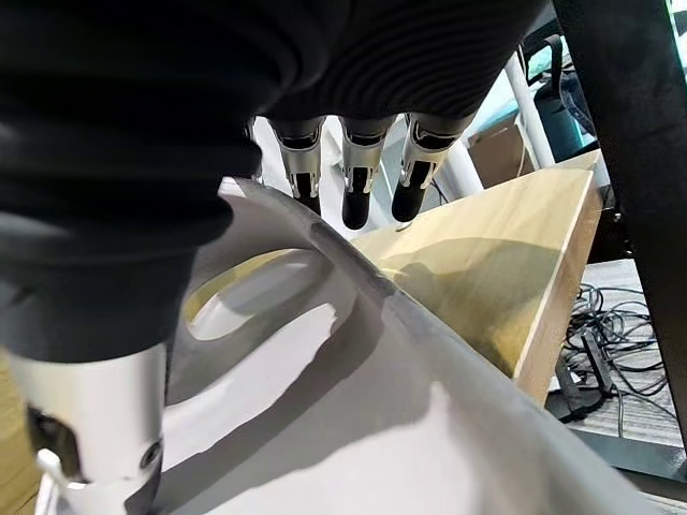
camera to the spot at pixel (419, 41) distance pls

About 6.4 centimeters.

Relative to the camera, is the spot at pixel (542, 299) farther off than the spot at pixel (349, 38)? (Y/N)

Y.

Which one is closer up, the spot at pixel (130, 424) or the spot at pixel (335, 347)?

The spot at pixel (130, 424).

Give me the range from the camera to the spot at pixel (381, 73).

About 7.3 centimeters.

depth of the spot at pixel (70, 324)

About 5.3 centimeters.

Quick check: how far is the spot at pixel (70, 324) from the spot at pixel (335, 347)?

About 8.2 centimeters.

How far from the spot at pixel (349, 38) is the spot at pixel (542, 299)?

About 11.1 centimeters.

